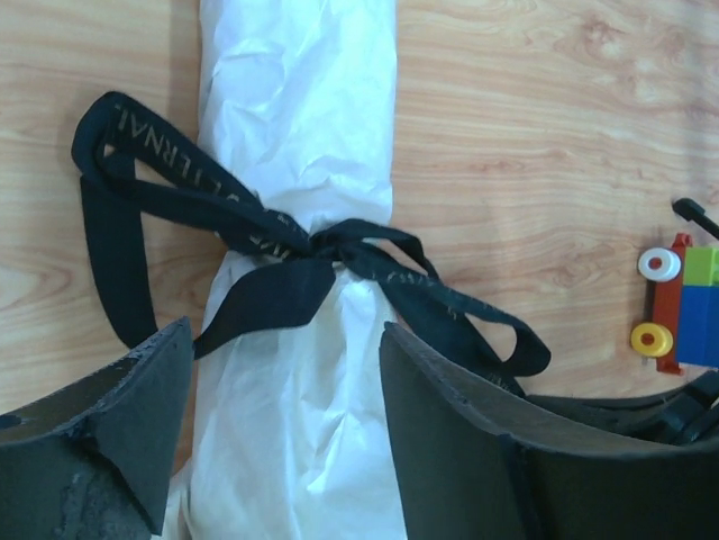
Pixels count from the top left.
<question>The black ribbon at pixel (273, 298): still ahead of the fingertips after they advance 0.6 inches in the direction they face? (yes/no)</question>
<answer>Yes</answer>
